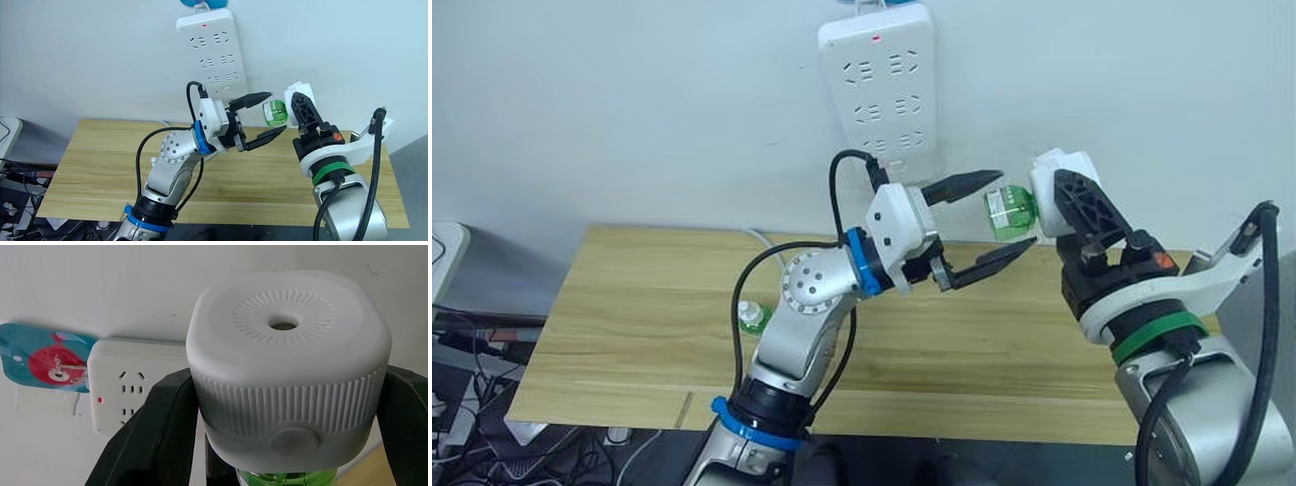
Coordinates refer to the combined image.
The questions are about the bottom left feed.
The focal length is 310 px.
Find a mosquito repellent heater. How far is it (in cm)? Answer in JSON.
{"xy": [288, 366], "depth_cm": 7.1}
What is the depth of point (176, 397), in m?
0.078
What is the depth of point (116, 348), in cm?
21.4
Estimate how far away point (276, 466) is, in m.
0.090
